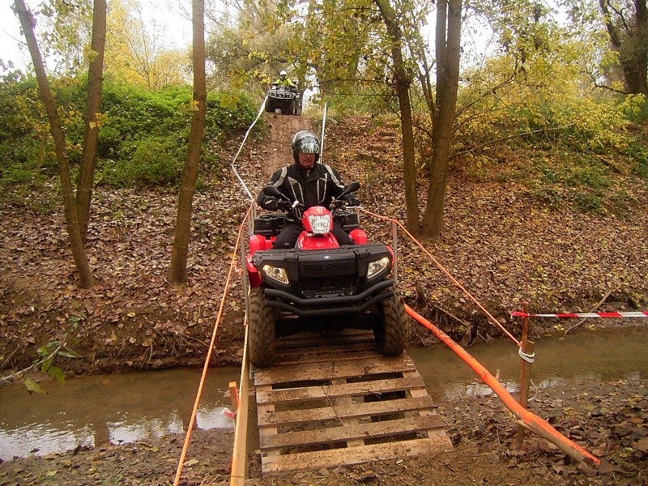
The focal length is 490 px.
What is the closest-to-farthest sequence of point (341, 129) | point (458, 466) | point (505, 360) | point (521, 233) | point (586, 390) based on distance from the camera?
point (458, 466), point (586, 390), point (505, 360), point (521, 233), point (341, 129)

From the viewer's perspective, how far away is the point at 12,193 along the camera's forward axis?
30.1 feet

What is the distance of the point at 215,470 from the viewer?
164 inches

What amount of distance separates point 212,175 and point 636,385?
29.1 ft

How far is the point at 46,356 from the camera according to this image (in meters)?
3.01

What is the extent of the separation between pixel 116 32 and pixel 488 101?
19.0m

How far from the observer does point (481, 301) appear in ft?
25.1

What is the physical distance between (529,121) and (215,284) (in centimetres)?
989

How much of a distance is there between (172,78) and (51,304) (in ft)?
66.9

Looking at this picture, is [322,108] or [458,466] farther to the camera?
[322,108]

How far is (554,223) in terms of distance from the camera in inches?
404

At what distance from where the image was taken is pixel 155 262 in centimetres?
793

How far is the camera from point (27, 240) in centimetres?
802

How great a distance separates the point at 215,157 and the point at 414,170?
4.97m

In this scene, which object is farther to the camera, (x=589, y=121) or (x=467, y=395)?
(x=589, y=121)

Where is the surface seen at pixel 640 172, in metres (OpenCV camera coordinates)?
(8.11, -1.80, 12.55)

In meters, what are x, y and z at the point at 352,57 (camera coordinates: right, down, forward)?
(0.46, -2.95, 7.80)

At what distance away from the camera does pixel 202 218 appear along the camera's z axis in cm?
933

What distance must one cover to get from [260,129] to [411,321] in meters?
8.16

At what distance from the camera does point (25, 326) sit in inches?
258

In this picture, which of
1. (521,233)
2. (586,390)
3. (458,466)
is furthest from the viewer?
(521,233)

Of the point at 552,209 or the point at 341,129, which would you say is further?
the point at 341,129

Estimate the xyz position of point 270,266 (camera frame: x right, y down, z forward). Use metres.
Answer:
(-0.46, 0.20, 4.14)
